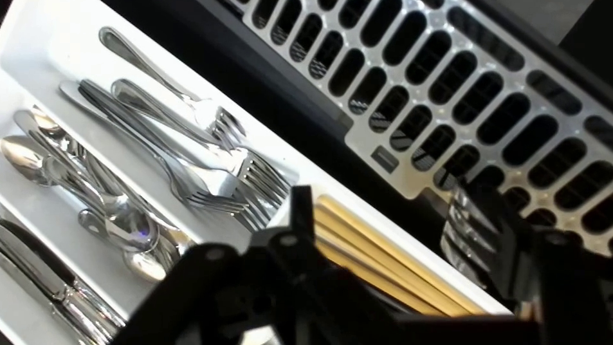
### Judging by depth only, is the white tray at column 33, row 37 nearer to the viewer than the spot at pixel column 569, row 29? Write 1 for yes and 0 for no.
0

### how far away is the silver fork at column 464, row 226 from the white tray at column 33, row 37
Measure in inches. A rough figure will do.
Just about 15 inches.

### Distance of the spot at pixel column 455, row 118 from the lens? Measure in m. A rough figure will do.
Its depth is about 0.19 metres.

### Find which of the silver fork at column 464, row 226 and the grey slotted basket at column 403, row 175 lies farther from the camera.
My answer is the grey slotted basket.

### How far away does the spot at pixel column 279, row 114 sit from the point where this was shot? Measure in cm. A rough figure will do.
Close to 36 centimetres.

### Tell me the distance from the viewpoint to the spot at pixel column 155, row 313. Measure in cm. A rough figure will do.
I'd estimate 10 centimetres.

